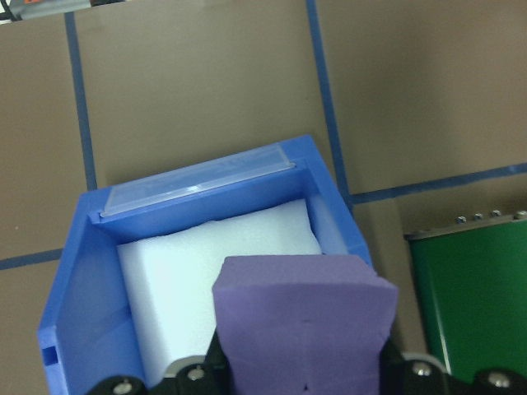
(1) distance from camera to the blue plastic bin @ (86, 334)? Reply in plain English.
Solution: Looks like 10.2 inches.
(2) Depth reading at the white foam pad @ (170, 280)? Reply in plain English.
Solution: Around 13.0 inches.
